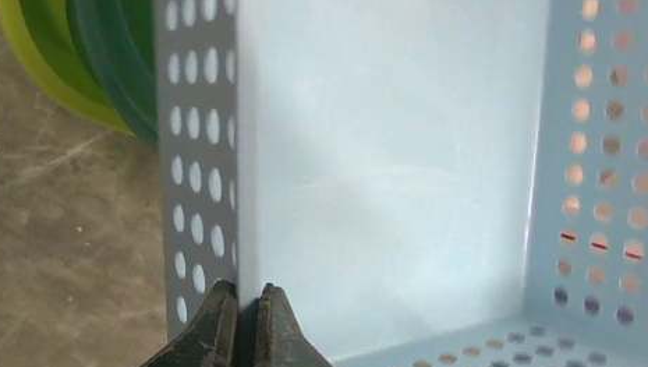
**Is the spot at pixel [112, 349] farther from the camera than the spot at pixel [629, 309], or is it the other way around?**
The spot at pixel [112, 349]

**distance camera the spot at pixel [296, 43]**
Approx. 8.4 inches

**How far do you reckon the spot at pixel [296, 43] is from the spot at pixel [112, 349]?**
Approx. 10.6 inches

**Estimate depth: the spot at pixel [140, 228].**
Approx. 15.1 inches

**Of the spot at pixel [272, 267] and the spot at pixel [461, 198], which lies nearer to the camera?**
The spot at pixel [272, 267]

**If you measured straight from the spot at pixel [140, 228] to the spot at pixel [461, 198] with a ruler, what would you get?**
Approx. 8.5 inches

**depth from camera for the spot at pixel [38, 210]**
Approx. 13.2 inches

